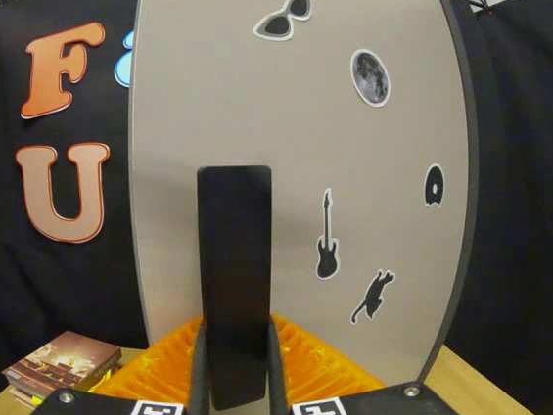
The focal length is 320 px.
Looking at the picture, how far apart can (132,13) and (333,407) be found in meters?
0.94

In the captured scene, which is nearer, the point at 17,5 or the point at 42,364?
the point at 42,364

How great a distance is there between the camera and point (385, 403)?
0.07m

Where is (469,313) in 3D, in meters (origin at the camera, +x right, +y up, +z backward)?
(0.700, -0.442, -0.944)

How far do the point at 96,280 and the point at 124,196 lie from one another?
25.9cm

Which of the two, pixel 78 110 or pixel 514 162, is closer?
pixel 78 110

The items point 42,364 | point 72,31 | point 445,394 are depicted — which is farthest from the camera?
point 72,31

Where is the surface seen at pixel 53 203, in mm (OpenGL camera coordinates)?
(-541, 3, -649)

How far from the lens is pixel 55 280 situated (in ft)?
2.19

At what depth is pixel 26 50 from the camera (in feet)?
1.94

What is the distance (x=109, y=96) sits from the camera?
2.124ft

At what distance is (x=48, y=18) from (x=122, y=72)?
0.39 meters

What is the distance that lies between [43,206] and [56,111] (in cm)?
27.8

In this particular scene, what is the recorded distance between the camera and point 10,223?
0.63 meters

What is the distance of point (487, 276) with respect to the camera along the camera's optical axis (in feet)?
3.07

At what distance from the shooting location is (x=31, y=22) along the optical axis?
1.920ft

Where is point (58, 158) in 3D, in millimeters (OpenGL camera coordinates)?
(-525, 131, -639)

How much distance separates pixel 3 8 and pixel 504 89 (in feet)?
5.85

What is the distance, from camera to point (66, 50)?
61.2 cm

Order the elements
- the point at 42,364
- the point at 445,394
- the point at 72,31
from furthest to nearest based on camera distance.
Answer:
1. the point at 72,31
2. the point at 445,394
3. the point at 42,364

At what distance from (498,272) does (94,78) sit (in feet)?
4.72

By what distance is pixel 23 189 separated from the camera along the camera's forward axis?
630 millimetres
